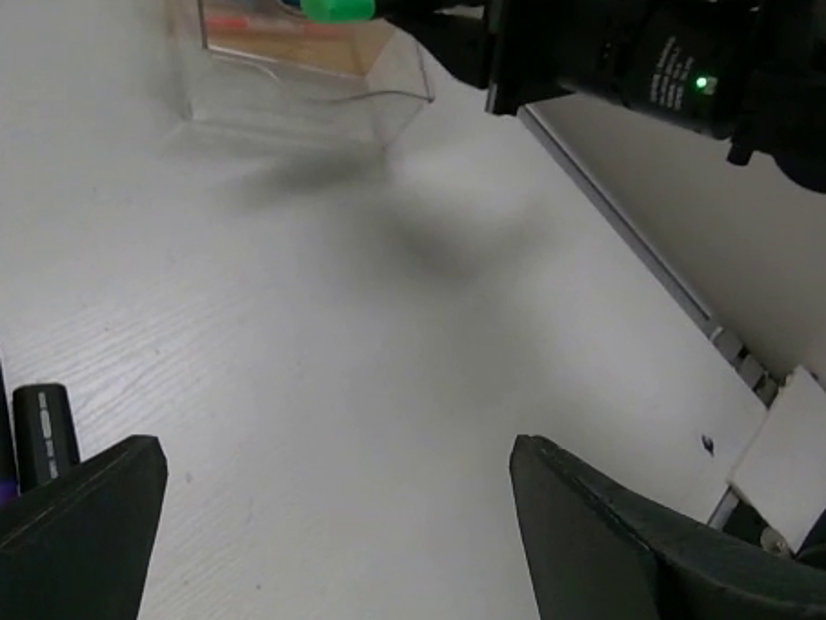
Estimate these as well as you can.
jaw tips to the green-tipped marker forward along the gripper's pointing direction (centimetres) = 31.4
